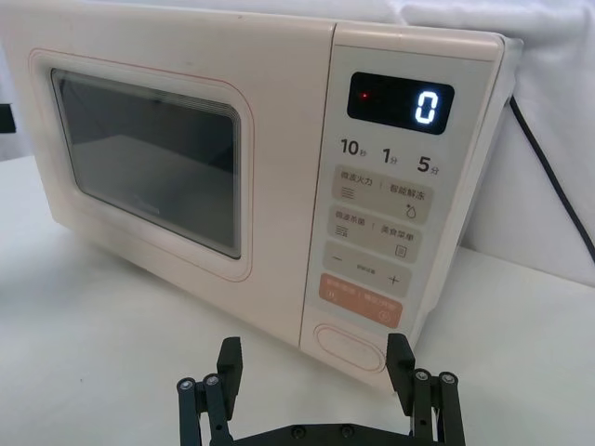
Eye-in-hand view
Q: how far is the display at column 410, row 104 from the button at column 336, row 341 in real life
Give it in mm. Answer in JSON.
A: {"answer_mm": 176}
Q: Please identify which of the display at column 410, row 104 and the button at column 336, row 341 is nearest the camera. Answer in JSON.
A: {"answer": "display"}
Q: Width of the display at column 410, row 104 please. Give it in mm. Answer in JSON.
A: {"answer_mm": 23}
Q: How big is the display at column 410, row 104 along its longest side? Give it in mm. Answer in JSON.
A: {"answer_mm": 52}
